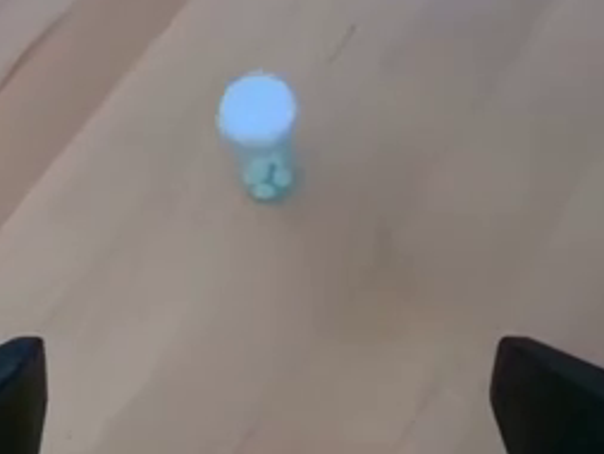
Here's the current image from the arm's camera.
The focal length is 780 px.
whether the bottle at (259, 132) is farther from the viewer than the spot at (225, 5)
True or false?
false
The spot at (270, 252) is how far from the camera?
32.0cm
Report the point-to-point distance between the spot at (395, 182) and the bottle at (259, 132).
7.9cm
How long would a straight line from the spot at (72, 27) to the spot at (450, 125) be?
18.1cm
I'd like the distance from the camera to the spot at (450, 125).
33.8cm
